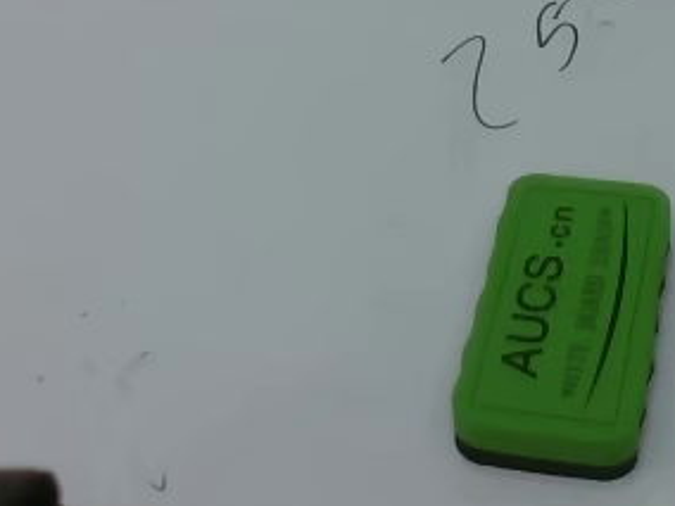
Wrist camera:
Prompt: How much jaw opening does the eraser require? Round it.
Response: 2 in

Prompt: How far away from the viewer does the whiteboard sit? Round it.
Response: 22 in

